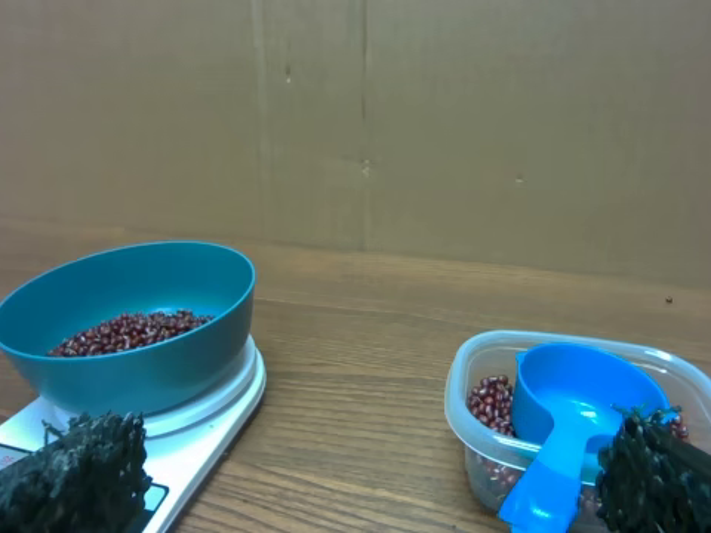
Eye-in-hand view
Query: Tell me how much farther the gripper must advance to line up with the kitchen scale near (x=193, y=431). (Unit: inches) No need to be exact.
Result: The kitchen scale near (x=193, y=431) is 7in ahead.
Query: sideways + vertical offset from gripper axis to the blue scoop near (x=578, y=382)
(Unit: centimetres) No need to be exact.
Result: It's 13cm right and 14cm down.
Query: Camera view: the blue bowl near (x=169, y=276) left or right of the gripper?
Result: Confirmed: left.
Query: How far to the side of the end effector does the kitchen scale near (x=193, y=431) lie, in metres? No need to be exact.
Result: About 0.13m left.
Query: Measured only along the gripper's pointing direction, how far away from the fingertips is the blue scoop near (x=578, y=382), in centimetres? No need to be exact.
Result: 19cm more.
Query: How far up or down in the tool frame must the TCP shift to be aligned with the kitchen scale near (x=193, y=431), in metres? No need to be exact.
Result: It's 0.16m down.
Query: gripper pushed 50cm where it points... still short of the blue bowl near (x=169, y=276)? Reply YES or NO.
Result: NO
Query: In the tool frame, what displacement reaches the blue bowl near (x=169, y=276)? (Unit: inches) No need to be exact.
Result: Move 7in left, 4in down and 12in forward.
